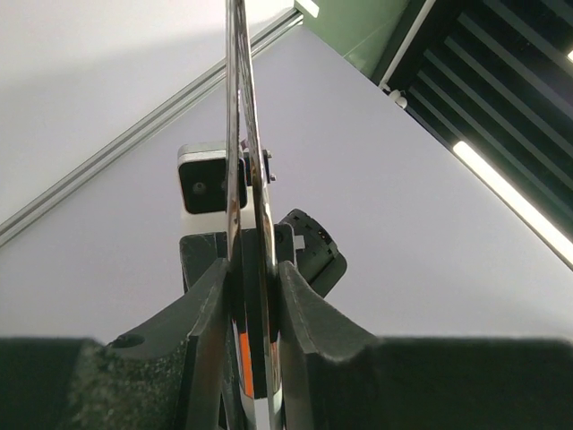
**The point at [179, 64] is how far from the camera? (Unit: mm) Just the number.**
774

**Is the point at [55, 32] more distant from the camera than 1000 mm?**
Nope.

**Measure the straight-line distance from the point at [134, 410] to the point at [165, 342]. (Unit: mm) Just the number.**
24

**What's the camera depth reading for the point at [154, 84]? (Unit: mm) Just the number.**
763

**The point at [445, 31] — depth? (Unit: mm) Just the number.**
2115

**From where the camera sits, does the point at [165, 342] lie nearer than the point at [37, 296]?**
Yep.

